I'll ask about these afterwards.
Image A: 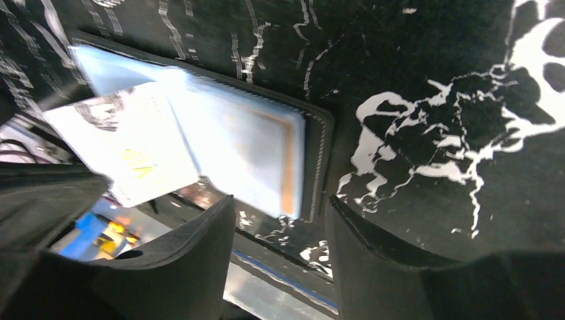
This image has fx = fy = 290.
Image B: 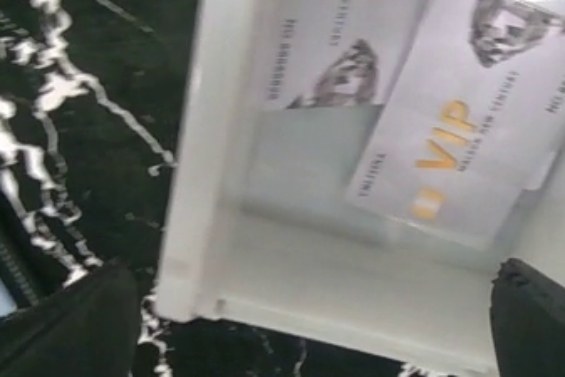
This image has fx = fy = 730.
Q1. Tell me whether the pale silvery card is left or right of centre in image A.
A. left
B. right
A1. A.

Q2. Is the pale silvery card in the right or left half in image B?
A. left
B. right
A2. B.

